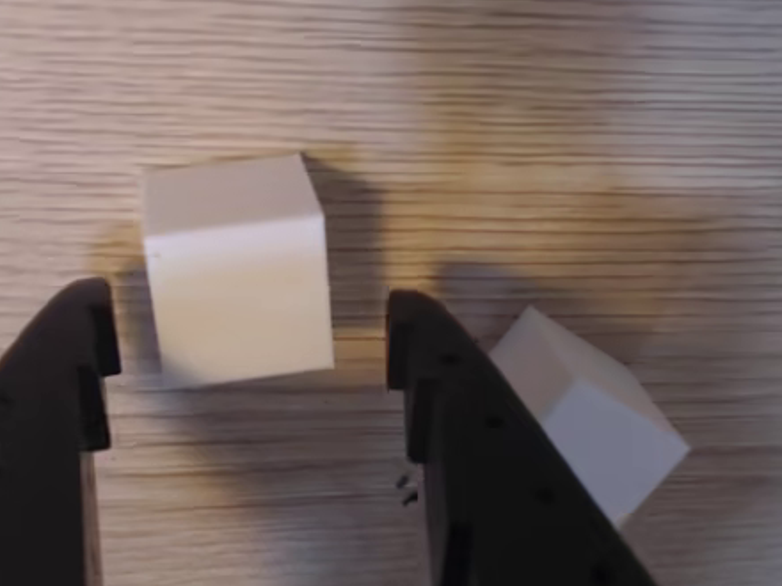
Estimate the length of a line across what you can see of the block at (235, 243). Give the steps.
Real span ≈ 3.4 cm
Edge pixels: (226, 164), (251, 377)
Span in pixels = sqrt((251 - 226)^2 + (377 - 164)^2) = 214 px
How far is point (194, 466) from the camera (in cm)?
15.3
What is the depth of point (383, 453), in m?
0.157
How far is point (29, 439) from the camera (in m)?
0.089
